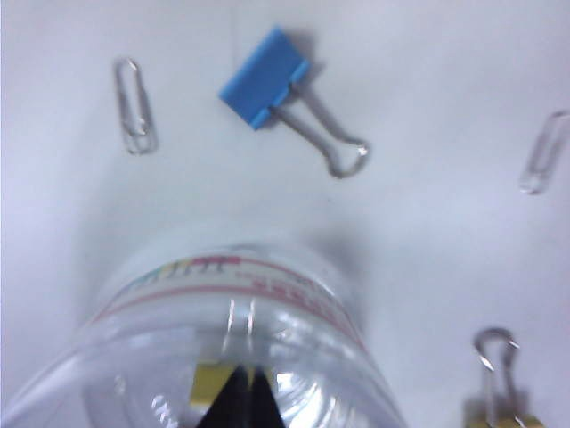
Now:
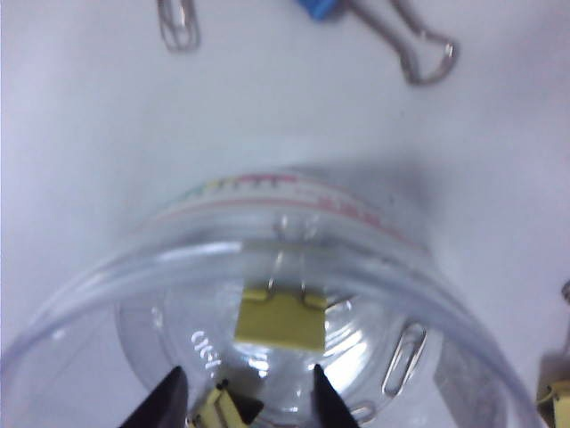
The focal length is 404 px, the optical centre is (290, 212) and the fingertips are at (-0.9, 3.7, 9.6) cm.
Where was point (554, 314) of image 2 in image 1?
[469, 362]
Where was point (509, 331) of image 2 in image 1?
[433, 378]
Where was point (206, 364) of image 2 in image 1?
[166, 426]
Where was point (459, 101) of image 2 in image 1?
[374, 189]
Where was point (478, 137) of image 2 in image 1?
[392, 217]
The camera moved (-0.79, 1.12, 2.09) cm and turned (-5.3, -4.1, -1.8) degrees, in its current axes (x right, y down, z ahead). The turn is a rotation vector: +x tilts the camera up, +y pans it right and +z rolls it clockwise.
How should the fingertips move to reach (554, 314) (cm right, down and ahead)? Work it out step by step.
Same point in image 1: (469, 362)
Lens distortion: small
Corrected for the turn = (469, 362) rotated by (5.3, 4.1, 1.8) degrees = (494, 331)
Shift in x = 494 − 554 = -60 px
Pixels from centre = 494 − 290 = 204 px
Depth = (focal length × move right − pixels from centre × move ahead) ÷ shift = (404 × (-0.79) − 204 × 2.09) ÷ (-60) = (-319.16 − 426.36) ÷ (-60) = -745.52 ÷ (-60) = 12.4 cm
Right of the camera = (x − centre x) × depth ÷ focal length = (554 − 290) × 12.4 ÷ 404 = 8.1 cm
Down from the camera = (y − centre y) × depth ÷ focal length = (314 − 212) × 12.4 ÷ 404 = 3.1 cm
From the fingertips = (right, down, depth) − fingertips = (8.1, 3.1, 12.4) − (-0.9, 3.7, 9.6) = (9.0, -0.6, 2.8) cm
Between the fingers? no
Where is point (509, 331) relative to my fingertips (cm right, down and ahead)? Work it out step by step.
Same point in image 1: (433, 378)
Lens distortion: small
Corrected for the turn = (433, 378) rotated by (5.3, 4.1, 1.8) degrees = (456, 344)
Shift in x = 456 − 509 = -53 px
Pixels from centre = 456 − 290 = 166 px
Depth = (focal length × move right − pixels from centre × move ahead) ÷ shift = (404 × (-0.79) − 166 × 2.09) ÷ (-53) = (-319.16 − 346.94) ÷ (-53) = -666.1 ÷ (-53) = 12.6 cm
Right of the camera = (x − centre x) × depth ÷ focal length = (509 − 290) × 12.6 ÷ 404 = 6.8 cm
Down from the camera = (y − centre y) × depth ÷ focal length = (331 − 212) × 12.6 ÷ 404 = 3.7 cm
From the fingertips = (right, down, depth) − fingertips = (6.8, 3.7, 12.6) − (-0.9, 3.7, 9.6) = (7.7, 0.0, 3.0) cm
Between the fingers? no
